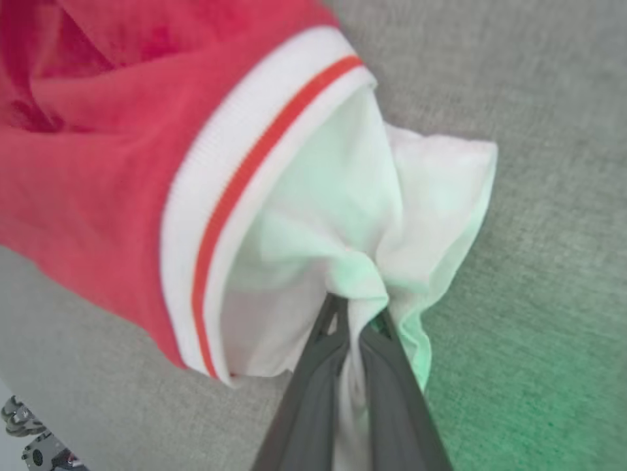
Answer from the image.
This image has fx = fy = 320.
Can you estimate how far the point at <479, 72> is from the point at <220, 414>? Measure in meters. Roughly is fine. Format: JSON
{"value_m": 0.15}
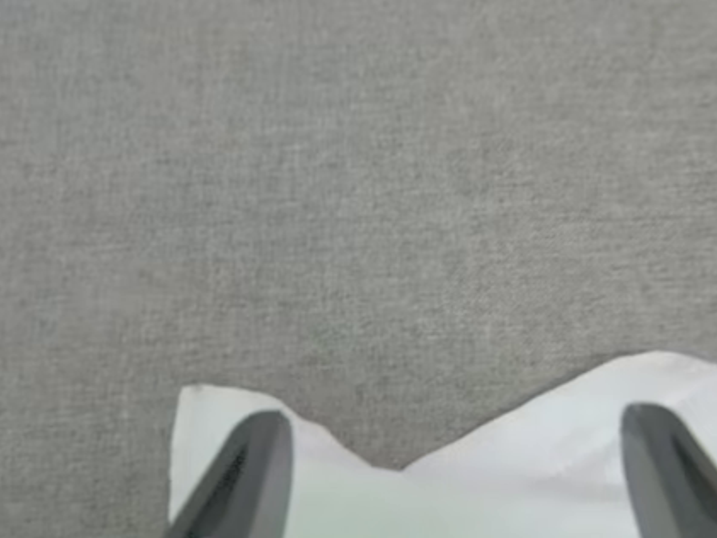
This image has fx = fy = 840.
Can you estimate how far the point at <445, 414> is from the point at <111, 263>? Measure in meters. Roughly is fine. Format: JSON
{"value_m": 0.09}
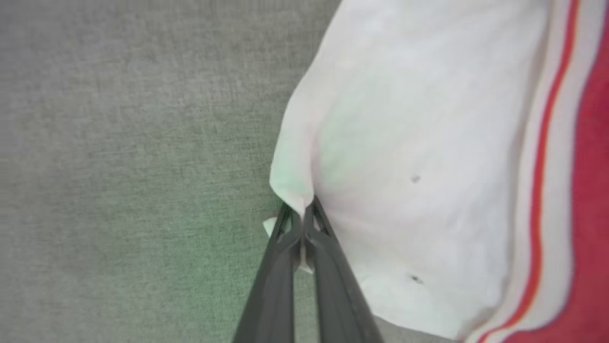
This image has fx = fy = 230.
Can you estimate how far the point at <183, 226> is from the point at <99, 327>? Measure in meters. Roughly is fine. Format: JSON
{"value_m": 0.08}
